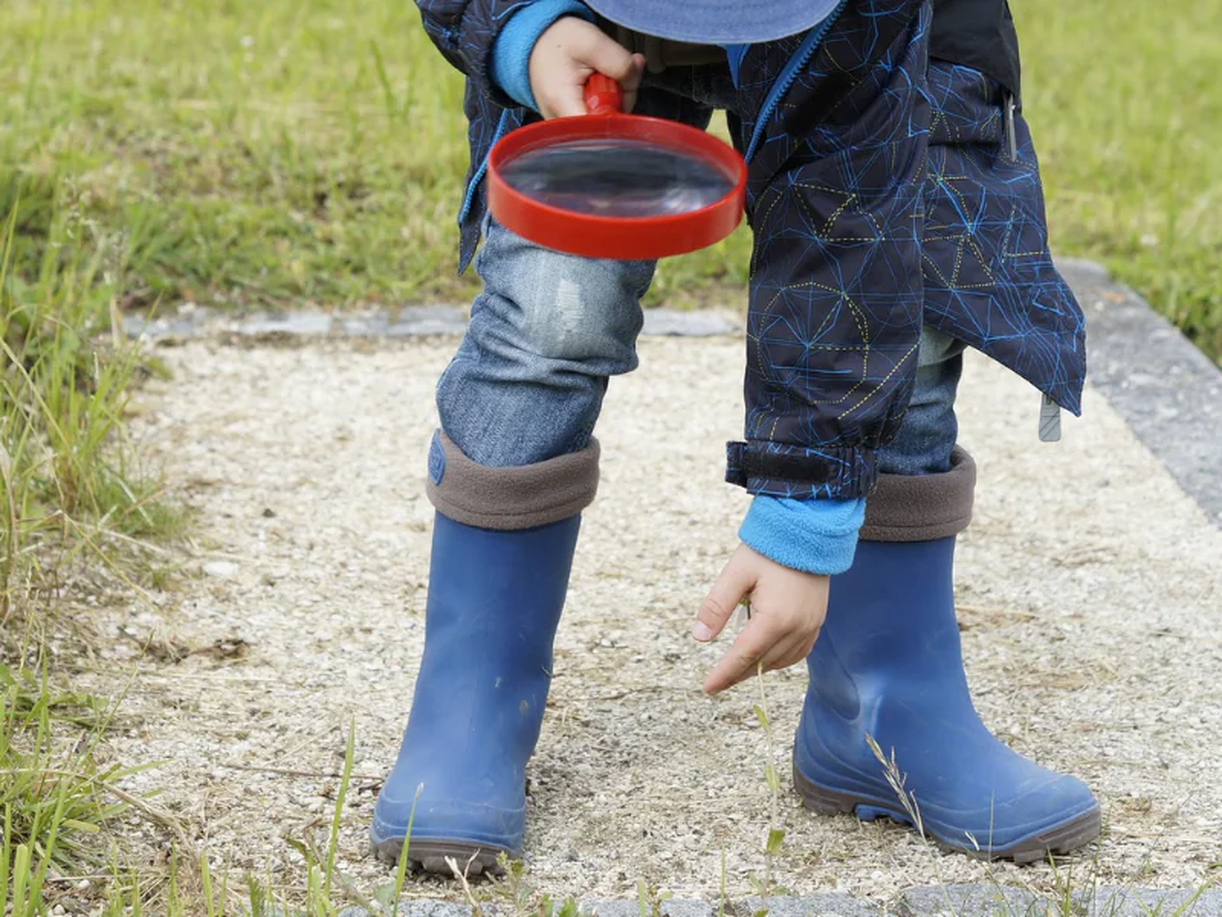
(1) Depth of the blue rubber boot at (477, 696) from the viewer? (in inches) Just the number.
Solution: 56.1
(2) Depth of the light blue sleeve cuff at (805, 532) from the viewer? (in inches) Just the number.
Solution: 51.3
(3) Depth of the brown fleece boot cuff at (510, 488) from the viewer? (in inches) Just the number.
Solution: 55.0
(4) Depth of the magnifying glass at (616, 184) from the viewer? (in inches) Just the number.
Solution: 50.4
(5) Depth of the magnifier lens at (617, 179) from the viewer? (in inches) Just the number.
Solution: 50.5
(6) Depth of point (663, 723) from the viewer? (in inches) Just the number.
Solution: 63.8
